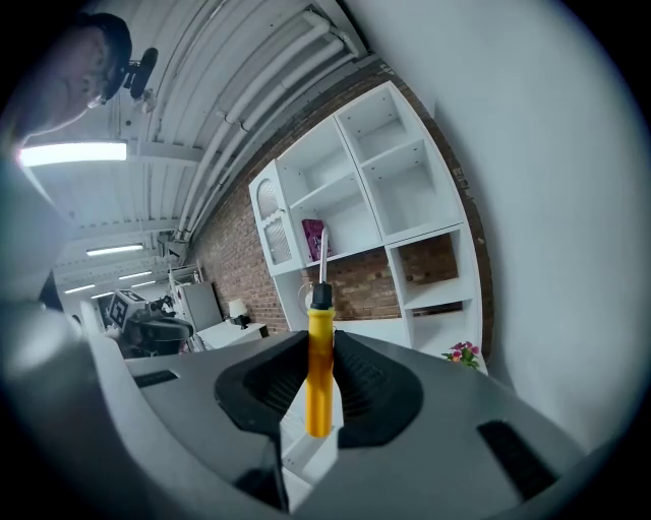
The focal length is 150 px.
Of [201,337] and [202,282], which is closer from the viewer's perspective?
[201,337]

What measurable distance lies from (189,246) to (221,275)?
85.45 inches

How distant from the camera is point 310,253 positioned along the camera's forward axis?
2.794ft

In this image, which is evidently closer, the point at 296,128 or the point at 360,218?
the point at 360,218

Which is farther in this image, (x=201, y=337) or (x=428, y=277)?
(x=201, y=337)

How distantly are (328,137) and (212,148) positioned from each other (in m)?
1.174

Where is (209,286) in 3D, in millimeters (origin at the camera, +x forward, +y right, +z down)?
(2399, -2175, 495)

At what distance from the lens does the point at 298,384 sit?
0.086 m

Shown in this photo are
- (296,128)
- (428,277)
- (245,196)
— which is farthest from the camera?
(245,196)

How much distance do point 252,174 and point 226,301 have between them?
2053mm

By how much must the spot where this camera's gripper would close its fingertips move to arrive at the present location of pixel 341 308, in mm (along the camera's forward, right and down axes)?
(998, 114, 305)

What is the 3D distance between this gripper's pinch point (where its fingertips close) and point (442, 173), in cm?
61.4

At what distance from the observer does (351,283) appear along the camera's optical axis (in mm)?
1030

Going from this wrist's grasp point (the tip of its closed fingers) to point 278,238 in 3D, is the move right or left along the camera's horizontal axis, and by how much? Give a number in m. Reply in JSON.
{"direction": "left", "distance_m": 0.278}

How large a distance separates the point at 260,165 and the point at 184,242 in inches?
116.74

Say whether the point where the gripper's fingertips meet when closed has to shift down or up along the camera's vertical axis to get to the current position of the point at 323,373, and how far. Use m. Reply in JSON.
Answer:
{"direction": "down", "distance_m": 0.028}

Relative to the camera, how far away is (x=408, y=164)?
590 millimetres

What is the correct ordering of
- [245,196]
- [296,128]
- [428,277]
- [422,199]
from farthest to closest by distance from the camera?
[245,196]
[296,128]
[428,277]
[422,199]

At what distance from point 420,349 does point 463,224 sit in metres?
0.553

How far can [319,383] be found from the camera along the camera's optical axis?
0.302ft

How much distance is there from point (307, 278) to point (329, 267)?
0.763ft

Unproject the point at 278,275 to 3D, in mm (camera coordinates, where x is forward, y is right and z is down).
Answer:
(990, -324, 104)

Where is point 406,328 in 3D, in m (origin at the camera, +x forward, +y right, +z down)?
(0.565, 0.331, 0.285)

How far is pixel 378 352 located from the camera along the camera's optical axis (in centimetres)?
6.6

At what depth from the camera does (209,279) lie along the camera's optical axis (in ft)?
8.752

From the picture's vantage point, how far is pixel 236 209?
1675 millimetres

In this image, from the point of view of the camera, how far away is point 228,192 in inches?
69.20
